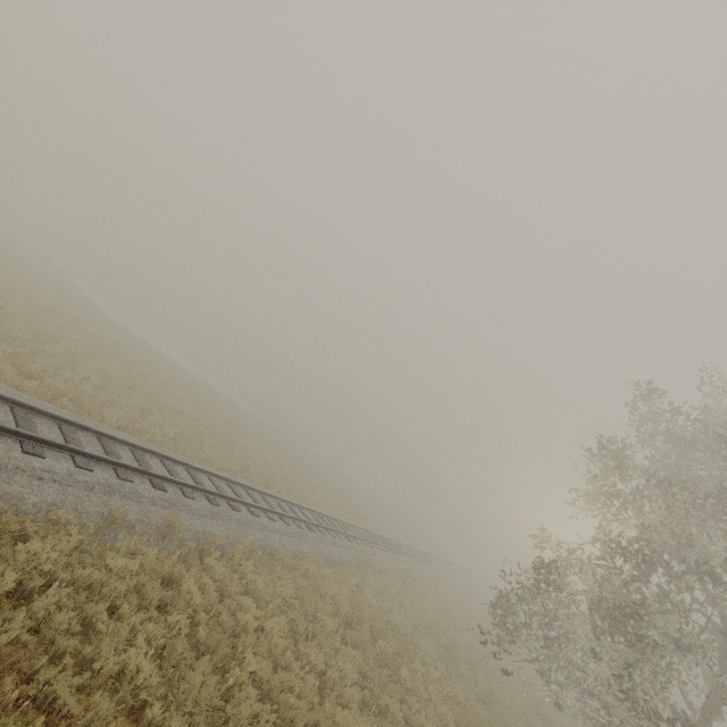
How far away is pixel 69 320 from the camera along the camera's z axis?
74.0ft

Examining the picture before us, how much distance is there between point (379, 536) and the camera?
27938mm

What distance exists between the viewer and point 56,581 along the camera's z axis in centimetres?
604

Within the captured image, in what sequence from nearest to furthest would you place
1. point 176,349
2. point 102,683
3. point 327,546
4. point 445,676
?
point 102,683 → point 445,676 → point 327,546 → point 176,349

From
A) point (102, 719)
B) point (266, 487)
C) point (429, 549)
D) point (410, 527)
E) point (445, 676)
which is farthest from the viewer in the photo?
point (410, 527)

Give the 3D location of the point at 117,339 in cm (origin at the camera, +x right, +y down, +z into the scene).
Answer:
(-1854, -184, 2741)

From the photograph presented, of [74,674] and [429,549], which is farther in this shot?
[429,549]

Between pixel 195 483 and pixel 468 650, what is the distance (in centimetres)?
1654

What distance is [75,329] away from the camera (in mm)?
21625

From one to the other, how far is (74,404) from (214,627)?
30.4 feet

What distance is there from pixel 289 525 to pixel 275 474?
960cm

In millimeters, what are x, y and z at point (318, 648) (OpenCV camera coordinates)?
(-1175, 7449, 9516)

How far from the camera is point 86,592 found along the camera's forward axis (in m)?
5.84

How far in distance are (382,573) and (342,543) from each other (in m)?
3.69

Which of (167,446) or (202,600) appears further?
(167,446)

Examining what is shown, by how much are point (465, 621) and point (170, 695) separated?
23386 millimetres

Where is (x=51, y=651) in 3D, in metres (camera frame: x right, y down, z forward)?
(-4.34, 4.01, 5.06)

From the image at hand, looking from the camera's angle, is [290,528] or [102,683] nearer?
[102,683]

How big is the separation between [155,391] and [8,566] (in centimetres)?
1706
